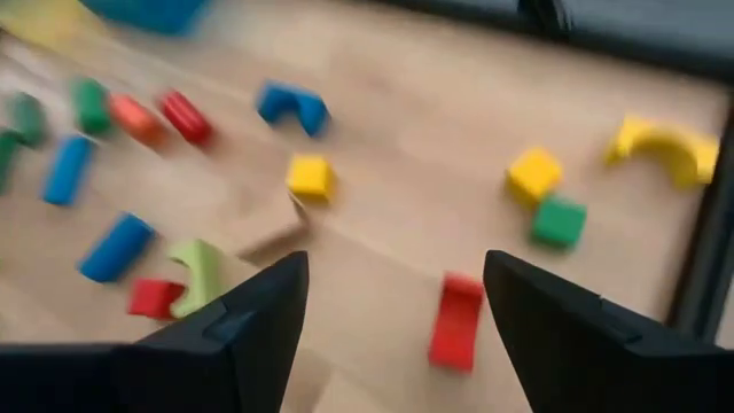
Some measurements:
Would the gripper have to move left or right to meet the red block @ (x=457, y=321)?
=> right
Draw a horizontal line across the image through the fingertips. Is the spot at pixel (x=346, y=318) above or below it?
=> below
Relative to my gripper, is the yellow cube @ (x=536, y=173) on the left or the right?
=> right
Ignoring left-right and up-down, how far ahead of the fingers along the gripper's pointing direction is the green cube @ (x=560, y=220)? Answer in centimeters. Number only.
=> 14.6
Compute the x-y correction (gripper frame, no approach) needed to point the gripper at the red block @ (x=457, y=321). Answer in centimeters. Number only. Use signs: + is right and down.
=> 5.4, 11.5
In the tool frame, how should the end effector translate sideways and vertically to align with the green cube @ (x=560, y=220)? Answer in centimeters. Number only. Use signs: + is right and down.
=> 12.6, 4.5
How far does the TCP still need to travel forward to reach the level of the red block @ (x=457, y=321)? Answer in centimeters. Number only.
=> 12.5
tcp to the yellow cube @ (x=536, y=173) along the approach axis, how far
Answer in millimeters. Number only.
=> 174
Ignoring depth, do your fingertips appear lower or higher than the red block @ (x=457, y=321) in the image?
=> higher
